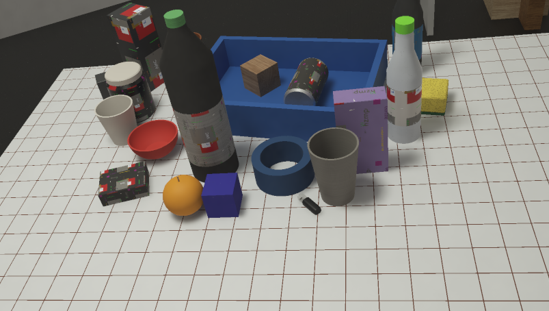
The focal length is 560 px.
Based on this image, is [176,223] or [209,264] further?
[176,223]

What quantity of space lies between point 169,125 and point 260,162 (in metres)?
0.249

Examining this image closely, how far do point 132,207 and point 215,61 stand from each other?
40.9 cm

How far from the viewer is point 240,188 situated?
3.164ft

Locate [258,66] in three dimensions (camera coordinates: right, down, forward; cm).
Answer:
(-3.3, -18.8, 118.8)

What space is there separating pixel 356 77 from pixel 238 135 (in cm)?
29.7

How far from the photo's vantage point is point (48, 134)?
1.214 m

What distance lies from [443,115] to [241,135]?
391 mm

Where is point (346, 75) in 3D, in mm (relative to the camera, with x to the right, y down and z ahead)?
(156, -175, 1222)

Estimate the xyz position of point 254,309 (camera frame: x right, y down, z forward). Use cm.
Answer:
(-2.8, 21.8, 79.7)

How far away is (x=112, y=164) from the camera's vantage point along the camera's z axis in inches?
43.33

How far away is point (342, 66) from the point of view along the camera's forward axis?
4.030 ft

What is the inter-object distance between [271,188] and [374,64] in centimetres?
34.3

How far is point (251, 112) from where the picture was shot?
3.488 ft

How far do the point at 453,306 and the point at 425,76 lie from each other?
0.568m

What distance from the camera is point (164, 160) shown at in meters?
1.087

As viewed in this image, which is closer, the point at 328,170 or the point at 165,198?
the point at 328,170

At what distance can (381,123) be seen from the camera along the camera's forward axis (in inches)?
35.76

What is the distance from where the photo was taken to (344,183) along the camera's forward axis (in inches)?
35.05

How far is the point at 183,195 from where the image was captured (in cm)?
91.9
